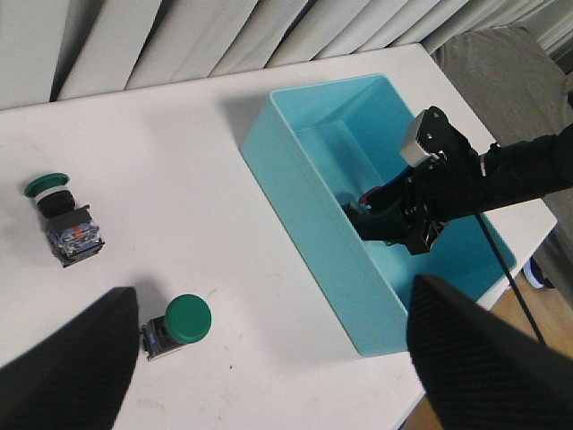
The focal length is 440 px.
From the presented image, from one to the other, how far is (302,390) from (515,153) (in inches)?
12.24

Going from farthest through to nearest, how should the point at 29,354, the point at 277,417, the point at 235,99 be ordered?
the point at 235,99 → the point at 277,417 → the point at 29,354

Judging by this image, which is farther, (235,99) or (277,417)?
(235,99)

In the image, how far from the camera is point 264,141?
1.696 feet

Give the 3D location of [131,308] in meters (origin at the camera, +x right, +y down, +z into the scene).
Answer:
(-0.036, 0.026, 0.101)

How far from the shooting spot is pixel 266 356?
1.481 ft

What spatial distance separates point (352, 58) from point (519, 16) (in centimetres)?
85.1

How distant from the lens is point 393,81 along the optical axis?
2.741 ft

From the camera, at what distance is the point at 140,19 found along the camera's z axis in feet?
1.304

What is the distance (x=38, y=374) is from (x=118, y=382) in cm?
2.8

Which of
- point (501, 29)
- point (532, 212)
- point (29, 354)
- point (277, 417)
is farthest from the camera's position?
point (501, 29)

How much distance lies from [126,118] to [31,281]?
0.204 meters

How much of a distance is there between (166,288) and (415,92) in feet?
2.083

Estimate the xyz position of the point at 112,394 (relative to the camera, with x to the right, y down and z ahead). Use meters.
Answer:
(-0.036, 0.041, 0.090)

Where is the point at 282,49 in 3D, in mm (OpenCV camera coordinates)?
(-7, -219, 662)

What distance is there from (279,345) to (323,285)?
0.290 feet

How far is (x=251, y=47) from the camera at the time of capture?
1.862 feet

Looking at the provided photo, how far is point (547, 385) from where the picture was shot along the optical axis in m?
0.068

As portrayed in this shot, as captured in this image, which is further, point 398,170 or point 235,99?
point 398,170

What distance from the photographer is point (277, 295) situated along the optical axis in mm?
492

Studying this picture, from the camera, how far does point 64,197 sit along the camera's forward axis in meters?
0.392

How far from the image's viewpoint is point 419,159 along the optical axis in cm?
41.5

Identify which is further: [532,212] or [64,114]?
[532,212]
